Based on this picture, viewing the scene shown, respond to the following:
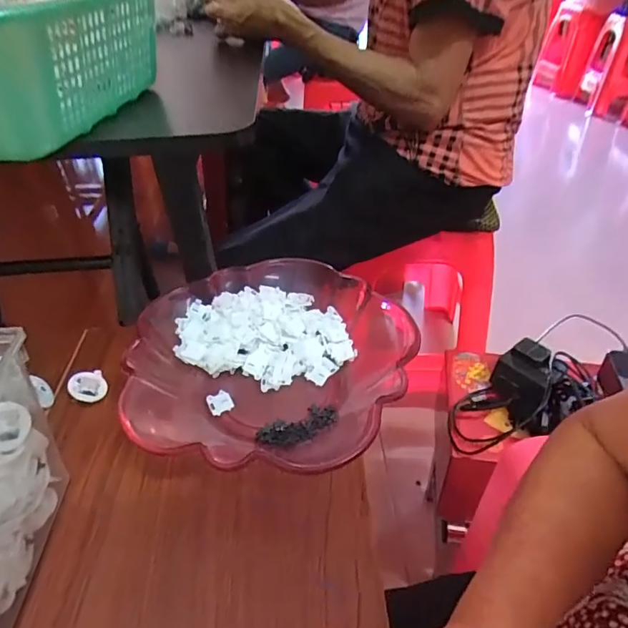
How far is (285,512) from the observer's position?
14.20 inches

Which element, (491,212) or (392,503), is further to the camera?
(392,503)

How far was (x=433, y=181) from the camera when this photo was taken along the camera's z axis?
27.54 inches

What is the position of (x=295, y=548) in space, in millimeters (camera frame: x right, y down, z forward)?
(-13, 170, 342)

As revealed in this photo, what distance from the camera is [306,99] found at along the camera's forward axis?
87.64 inches

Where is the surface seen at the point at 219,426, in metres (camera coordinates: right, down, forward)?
(-0.083, 0.099, 0.415)

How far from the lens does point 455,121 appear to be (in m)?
0.671

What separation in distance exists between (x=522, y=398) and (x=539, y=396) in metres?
0.021

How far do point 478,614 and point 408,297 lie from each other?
1.168m

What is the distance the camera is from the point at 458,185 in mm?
707

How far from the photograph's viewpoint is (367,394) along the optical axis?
16.22 inches

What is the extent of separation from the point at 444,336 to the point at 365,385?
3.502 ft

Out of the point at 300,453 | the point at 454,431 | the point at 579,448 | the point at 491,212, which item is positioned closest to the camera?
the point at 579,448

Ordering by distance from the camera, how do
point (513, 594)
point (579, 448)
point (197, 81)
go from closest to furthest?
1. point (513, 594)
2. point (579, 448)
3. point (197, 81)

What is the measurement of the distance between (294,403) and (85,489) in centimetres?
18.5

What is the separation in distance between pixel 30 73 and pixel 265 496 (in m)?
0.355

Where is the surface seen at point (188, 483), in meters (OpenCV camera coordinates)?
(-0.101, 0.136, 0.378)

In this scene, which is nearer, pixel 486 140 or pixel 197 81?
pixel 486 140

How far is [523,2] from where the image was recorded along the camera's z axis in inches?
25.08

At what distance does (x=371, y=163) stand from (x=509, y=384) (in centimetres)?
37.8

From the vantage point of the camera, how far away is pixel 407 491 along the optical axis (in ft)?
3.116

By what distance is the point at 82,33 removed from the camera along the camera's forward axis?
478 mm
